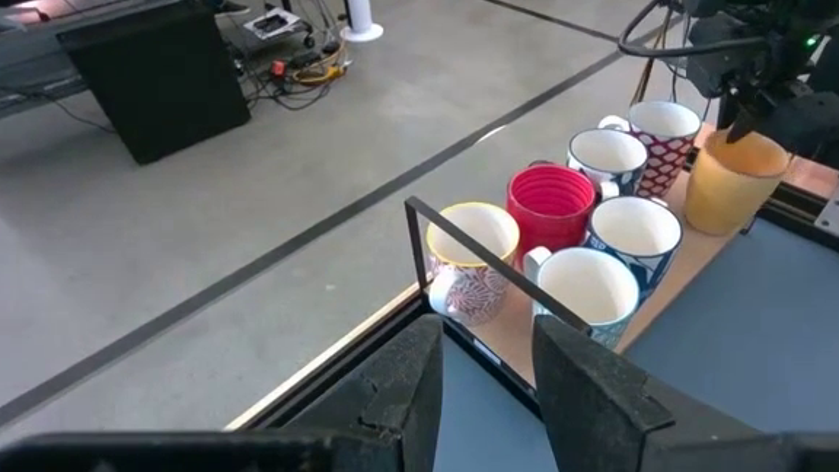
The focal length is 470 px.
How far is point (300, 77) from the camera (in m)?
2.88
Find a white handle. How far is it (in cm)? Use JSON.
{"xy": [613, 123], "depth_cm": 57.1}
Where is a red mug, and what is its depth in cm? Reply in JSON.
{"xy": [549, 191], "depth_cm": 50.0}
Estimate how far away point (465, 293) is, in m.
0.44
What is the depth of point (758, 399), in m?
0.47
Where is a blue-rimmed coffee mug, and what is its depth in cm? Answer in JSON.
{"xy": [634, 227], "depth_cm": 43.8}
